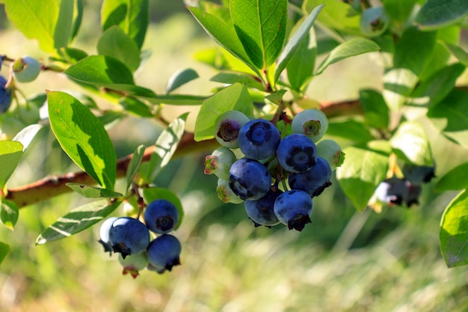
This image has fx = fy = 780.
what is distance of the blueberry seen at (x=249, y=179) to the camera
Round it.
26 cm.
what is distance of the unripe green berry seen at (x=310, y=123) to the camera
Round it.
27 cm.
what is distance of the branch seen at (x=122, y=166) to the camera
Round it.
35 cm.
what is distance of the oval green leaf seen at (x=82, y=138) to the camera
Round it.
30 cm.
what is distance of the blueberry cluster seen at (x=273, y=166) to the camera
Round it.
28 cm.
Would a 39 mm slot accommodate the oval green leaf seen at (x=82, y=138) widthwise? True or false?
True.
